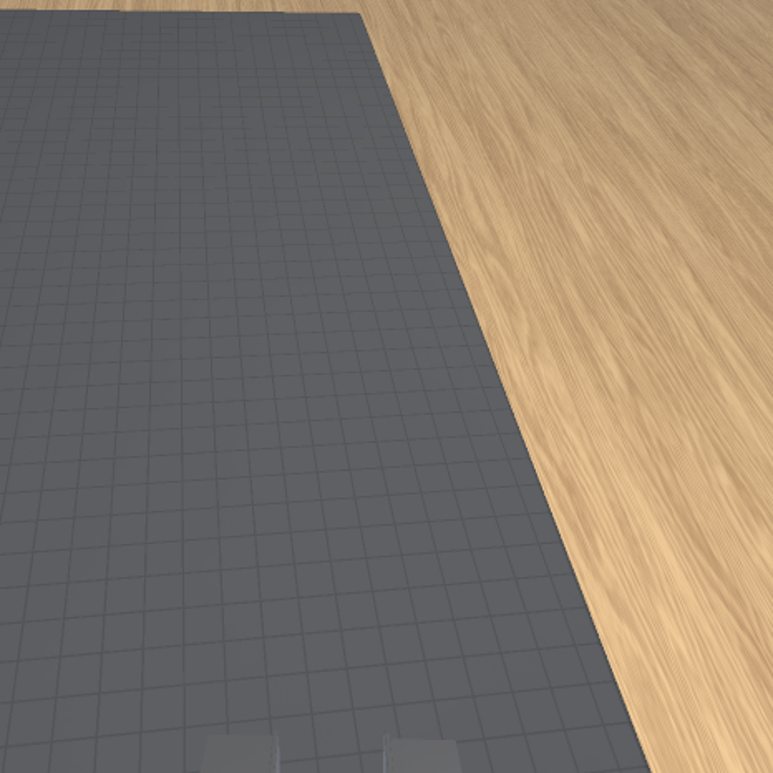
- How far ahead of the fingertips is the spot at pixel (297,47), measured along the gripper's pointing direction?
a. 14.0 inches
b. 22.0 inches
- a
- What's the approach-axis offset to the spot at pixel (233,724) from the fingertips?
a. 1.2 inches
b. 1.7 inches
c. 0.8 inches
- b
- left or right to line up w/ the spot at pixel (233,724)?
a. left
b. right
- a
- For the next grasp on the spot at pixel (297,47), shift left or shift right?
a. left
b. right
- a
